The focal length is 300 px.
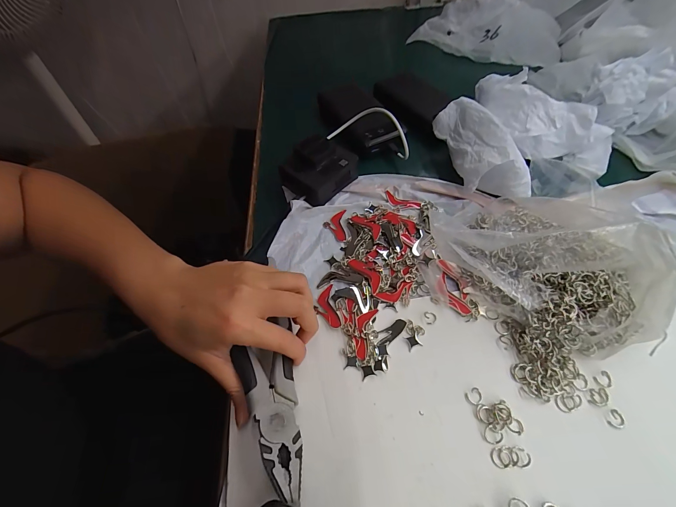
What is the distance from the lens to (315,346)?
0.269 metres

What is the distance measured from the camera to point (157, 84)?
0.942 metres

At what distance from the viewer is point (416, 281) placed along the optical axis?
0.299 meters

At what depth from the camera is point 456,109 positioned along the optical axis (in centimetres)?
37.0

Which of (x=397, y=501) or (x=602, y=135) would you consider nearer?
(x=397, y=501)

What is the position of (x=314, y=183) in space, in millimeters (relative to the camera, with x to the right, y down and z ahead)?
(-28, -82, 349)

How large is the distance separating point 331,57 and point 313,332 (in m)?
0.973

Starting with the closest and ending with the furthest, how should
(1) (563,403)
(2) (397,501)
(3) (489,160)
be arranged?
1. (2) (397,501)
2. (1) (563,403)
3. (3) (489,160)

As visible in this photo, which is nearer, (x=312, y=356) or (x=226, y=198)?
(x=312, y=356)

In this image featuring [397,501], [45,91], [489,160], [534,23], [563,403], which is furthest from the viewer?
[45,91]

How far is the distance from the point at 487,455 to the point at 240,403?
0.620ft

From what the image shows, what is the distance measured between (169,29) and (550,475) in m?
1.116

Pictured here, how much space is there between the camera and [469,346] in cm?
26.6

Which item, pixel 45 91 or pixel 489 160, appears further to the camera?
pixel 45 91

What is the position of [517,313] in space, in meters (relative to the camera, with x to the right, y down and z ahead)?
(0.158, 0.053, 0.263)

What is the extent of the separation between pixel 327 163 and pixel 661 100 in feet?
1.430

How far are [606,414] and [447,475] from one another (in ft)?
0.441

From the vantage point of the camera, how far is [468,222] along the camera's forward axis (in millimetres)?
346

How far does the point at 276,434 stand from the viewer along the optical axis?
214mm

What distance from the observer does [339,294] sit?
0.973 ft

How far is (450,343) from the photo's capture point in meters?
0.268

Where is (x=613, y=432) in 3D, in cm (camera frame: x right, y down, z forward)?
(20.7, 13.4, 22.4)

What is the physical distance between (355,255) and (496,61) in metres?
0.482
